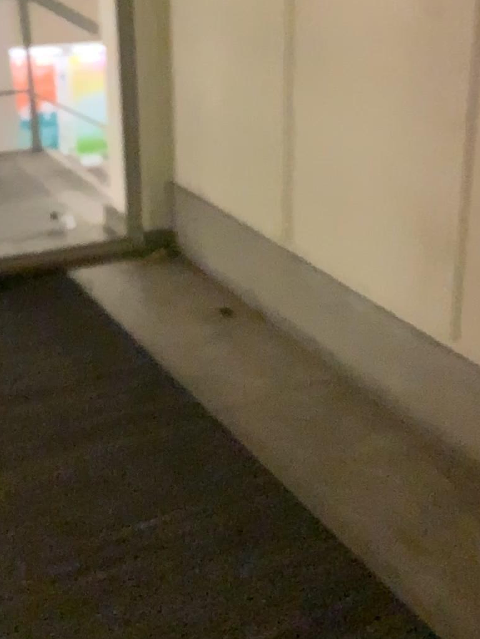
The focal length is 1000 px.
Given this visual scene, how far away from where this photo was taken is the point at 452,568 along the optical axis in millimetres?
2301

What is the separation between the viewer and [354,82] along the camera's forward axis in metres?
2.85

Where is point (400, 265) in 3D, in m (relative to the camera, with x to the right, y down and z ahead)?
(0.46, -0.15, 2.83)

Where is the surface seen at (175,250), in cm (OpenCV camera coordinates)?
(-27, -29, 427)

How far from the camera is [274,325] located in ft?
11.6

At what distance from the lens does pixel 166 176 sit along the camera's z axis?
4284 mm

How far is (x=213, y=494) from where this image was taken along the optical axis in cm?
261

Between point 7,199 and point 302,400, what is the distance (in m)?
2.48

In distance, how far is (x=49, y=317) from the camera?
3.67m

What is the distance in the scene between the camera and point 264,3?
10.6 feet

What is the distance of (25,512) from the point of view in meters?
2.54

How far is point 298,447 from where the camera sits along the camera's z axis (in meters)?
2.81

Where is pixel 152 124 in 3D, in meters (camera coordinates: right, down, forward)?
(-0.37, -0.83, 4.25)
